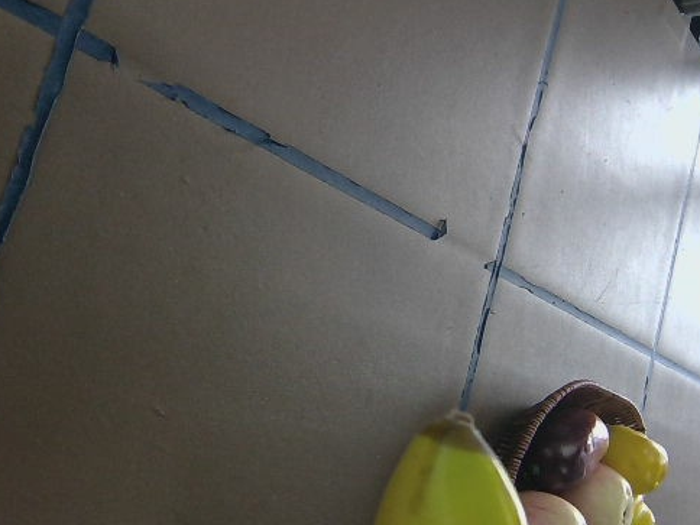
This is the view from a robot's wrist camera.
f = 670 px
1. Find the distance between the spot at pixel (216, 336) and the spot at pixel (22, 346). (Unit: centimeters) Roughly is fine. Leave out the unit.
11
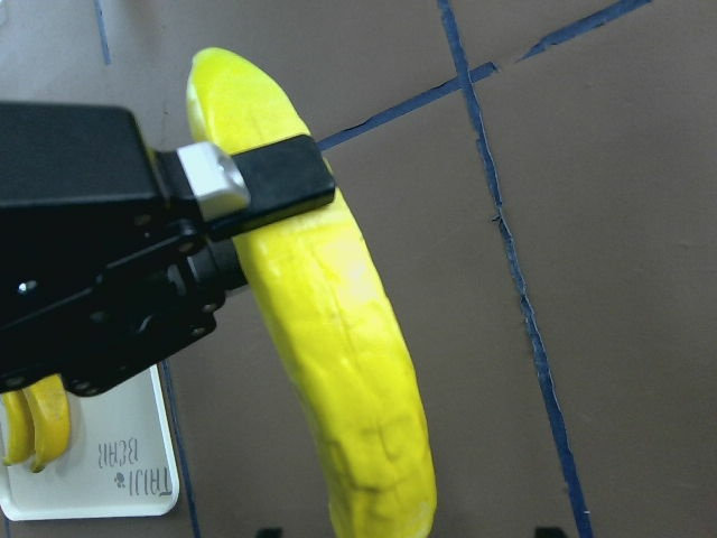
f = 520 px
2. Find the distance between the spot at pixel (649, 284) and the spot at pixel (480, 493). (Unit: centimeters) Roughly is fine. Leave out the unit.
20
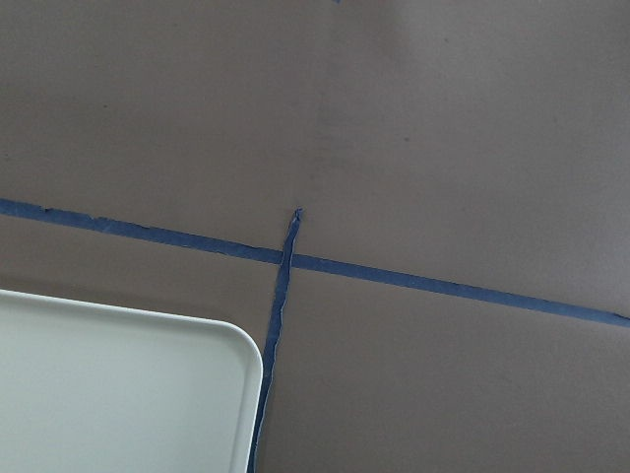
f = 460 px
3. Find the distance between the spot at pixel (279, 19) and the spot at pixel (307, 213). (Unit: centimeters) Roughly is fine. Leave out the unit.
15
